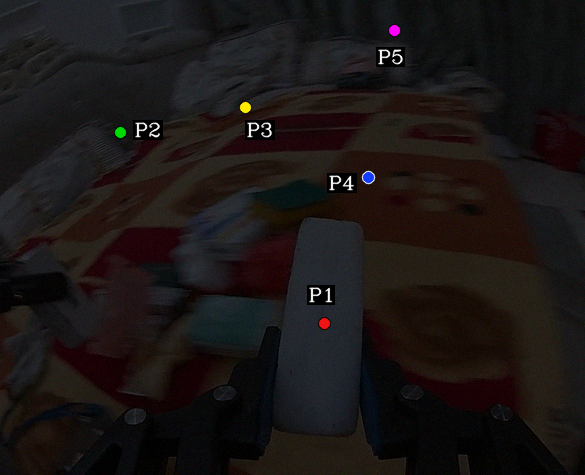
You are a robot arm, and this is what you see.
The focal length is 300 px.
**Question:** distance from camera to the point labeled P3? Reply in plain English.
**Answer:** The depth at the point labeled P3 is 144.1 centimetres.

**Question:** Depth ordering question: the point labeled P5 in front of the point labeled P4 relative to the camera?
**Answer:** no

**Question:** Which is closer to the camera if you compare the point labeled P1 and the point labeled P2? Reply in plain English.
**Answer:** Of the point labeled P1 and the point labeled P2, nearest the camera position is the point labeled P1.

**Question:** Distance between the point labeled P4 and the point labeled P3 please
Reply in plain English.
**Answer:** The distance separating the point labeled P4 and the point labeled P3 is roughly 120.4 centimetres.

